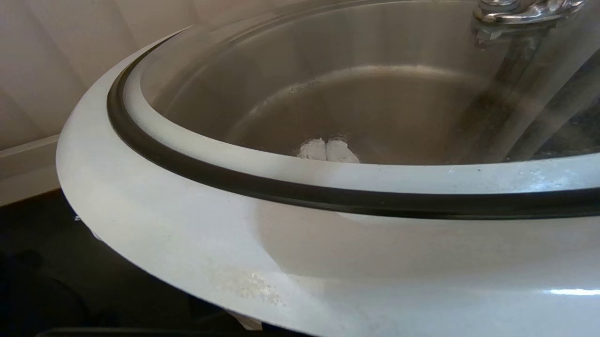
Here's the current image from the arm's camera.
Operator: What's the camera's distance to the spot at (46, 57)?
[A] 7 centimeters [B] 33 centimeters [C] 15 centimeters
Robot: B
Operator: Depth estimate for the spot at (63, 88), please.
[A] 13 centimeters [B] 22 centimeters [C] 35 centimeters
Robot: C
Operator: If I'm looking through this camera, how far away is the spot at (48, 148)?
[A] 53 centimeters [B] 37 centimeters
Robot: B
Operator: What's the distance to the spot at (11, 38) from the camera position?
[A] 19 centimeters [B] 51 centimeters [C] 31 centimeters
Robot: C
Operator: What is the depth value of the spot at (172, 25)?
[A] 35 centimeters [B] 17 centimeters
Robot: A
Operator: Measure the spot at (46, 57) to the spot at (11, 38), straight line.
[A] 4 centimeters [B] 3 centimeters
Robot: B
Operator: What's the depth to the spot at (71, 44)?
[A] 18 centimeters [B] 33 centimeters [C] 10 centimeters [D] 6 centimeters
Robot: B
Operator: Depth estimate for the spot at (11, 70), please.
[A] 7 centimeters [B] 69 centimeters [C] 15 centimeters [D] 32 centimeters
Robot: D
